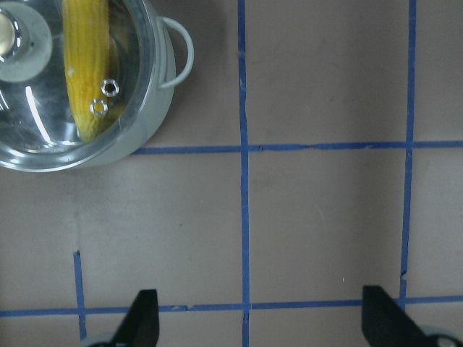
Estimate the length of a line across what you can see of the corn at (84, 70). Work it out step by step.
Physical size: about 4.5 cm
Opposite edges: (65, 71), (107, 69)
Size in the image = sqrt((107 - 65)^2 + (71 - 69)^2) = 42 px
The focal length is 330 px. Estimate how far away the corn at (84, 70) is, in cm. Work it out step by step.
Depth = focal length * physical size / size in the image = 330 * 4.5 / 42 = 35.4 cm
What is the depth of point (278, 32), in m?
0.459
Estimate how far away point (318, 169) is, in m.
0.481
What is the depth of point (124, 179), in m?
0.477
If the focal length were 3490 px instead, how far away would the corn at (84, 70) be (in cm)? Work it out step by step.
Depth = focal length * physical size / size in the image = 3490 * 4.5 / 42 = 373.9 cm
